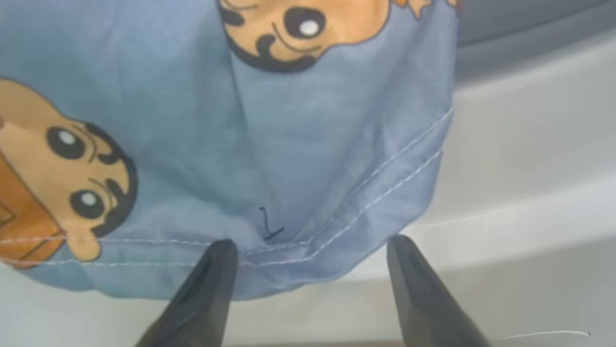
[INFO] depth reading for the point at x=506, y=129: 11 cm
[INFO] Euclidean the point at x=313, y=345–the point at x=539, y=338: 16 cm
[INFO] the point at x=456, y=173 or the point at x=313, y=345 farther away: The point at x=313, y=345
[INFO] the point at x=506, y=244 depth estimate: 15 cm
